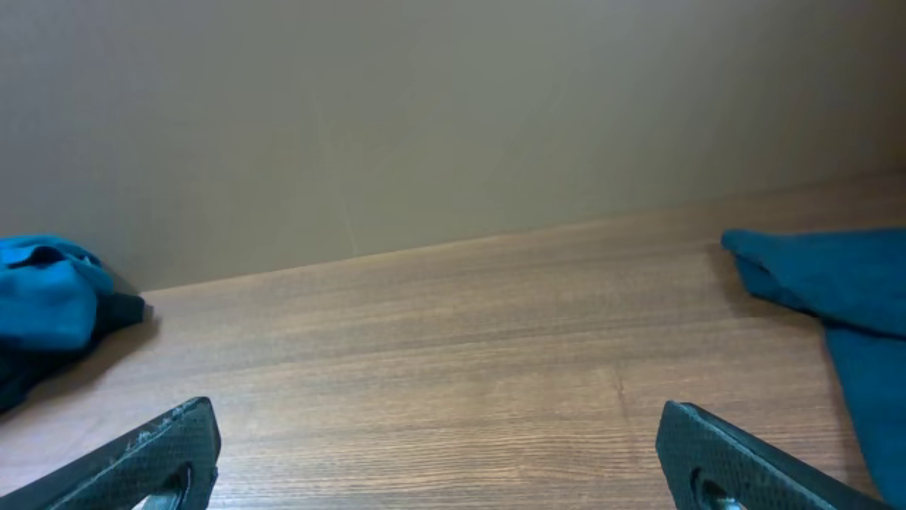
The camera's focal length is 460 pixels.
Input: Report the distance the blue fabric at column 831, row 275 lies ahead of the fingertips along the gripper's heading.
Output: approx. 243 millimetres
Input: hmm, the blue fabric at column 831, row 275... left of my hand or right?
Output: right
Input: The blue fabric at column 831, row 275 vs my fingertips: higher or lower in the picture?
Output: higher
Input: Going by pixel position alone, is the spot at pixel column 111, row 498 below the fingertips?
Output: yes
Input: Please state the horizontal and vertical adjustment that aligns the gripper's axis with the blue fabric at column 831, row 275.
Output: 295 millimetres right and 90 millimetres down
